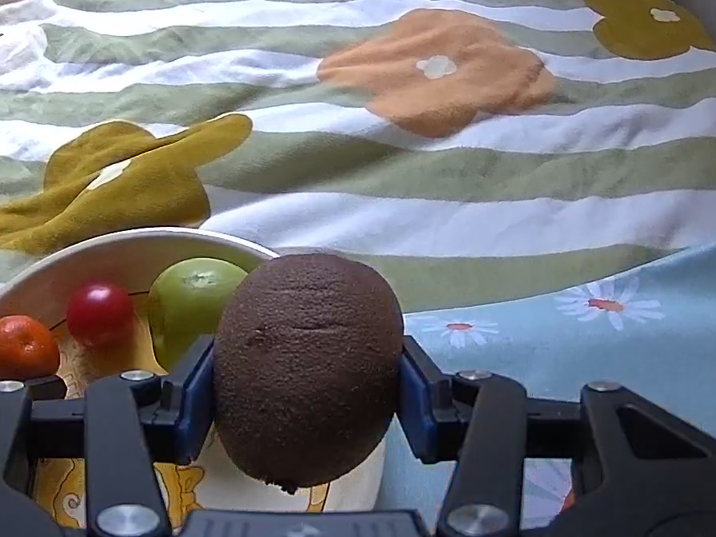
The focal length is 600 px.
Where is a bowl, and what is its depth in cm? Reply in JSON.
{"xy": [127, 258], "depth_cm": 27.8}
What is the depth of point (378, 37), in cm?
77.2
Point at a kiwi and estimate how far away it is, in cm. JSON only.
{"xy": [309, 334], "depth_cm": 11.7}
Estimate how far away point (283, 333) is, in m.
0.118
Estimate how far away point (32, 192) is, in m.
0.640
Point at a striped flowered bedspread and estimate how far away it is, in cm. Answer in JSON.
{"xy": [474, 106], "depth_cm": 65.2}
